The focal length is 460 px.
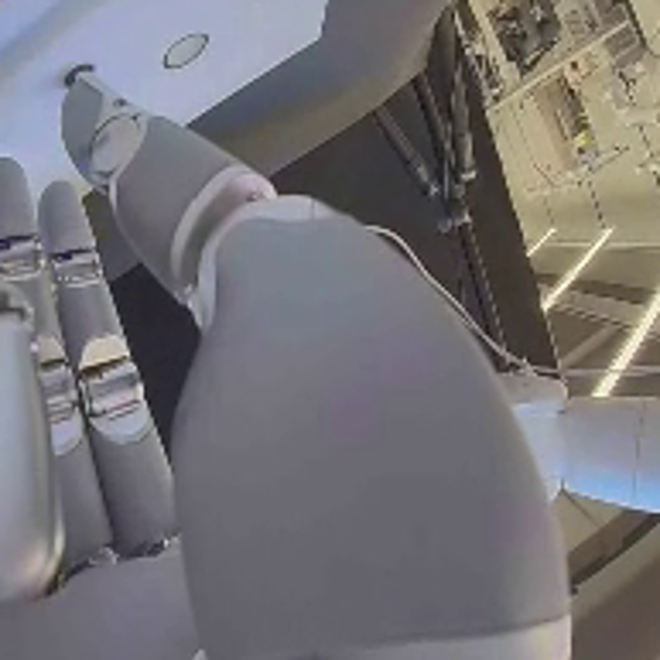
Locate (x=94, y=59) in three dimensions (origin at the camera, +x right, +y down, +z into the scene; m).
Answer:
(-0.081, -0.077, 0.137)

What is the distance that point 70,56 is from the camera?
127mm

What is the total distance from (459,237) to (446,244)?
23 mm

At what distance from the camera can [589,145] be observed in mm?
3382

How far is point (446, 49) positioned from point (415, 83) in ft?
0.354

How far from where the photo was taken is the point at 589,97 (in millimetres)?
3171

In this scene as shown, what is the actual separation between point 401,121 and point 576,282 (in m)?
4.836

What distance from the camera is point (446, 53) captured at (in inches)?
24.98

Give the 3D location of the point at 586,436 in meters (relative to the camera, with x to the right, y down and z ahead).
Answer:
(0.274, 0.091, 0.465)

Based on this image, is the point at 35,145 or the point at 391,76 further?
the point at 391,76

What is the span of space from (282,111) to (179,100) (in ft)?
0.575

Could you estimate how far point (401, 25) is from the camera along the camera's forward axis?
36.5 centimetres

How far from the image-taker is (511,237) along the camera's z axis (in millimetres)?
1470

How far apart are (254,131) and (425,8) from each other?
17.5 cm

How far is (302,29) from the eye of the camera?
246mm

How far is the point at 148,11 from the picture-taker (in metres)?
0.136

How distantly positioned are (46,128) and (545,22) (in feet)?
12.420

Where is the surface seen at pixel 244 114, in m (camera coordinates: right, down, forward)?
(-0.060, -0.128, 0.325)

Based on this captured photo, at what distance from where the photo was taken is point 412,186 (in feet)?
2.381
